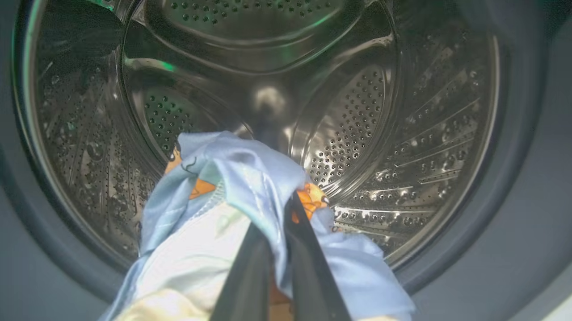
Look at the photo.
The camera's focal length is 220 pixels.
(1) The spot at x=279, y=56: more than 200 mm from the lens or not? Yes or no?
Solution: Yes.
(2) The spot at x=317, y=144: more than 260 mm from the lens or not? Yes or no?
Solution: Yes.
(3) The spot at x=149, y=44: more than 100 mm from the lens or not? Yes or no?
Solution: Yes.
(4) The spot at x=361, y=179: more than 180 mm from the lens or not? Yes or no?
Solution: Yes.
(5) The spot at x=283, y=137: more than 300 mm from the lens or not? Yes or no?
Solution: Yes.
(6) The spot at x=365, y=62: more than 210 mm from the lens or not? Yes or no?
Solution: Yes.
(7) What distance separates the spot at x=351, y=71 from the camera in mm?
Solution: About 380 mm.
